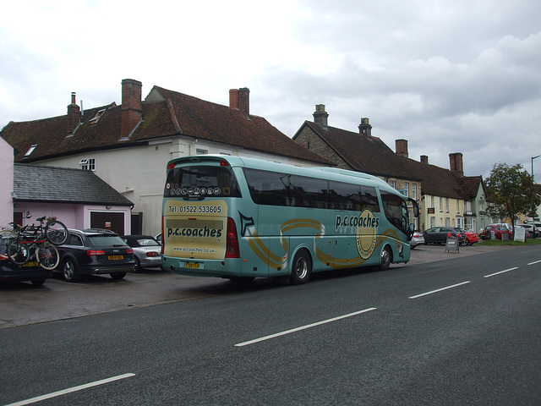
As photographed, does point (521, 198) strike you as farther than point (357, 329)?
Yes

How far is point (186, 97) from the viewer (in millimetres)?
33312

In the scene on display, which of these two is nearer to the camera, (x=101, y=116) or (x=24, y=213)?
(x=24, y=213)

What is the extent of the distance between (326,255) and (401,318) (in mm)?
7514

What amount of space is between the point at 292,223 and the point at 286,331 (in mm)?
7011

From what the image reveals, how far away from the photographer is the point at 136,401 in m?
4.74

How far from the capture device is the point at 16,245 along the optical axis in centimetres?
1284

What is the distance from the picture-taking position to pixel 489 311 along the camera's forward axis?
31.4 feet

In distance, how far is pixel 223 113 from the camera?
113ft

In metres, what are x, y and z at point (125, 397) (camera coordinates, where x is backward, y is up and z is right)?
(-4.86, -1.85, -1.39)

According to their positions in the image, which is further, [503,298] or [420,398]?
[503,298]

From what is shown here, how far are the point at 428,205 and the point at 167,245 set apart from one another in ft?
158

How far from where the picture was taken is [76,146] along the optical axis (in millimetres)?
33375

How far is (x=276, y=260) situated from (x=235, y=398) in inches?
367

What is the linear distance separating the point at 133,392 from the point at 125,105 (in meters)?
27.6

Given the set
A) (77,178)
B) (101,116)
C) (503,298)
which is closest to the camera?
(503,298)

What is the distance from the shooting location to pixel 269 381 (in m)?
5.32

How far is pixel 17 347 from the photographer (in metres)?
7.32

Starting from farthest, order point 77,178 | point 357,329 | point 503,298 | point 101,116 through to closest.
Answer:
1. point 101,116
2. point 77,178
3. point 503,298
4. point 357,329

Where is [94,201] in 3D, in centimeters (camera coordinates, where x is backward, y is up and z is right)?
(-2611, 7, -904)

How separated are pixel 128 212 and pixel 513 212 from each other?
3642 centimetres

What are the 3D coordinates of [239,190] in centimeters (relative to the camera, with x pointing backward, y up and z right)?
(-1287, 31, -78)

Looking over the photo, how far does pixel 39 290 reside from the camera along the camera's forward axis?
1352 centimetres
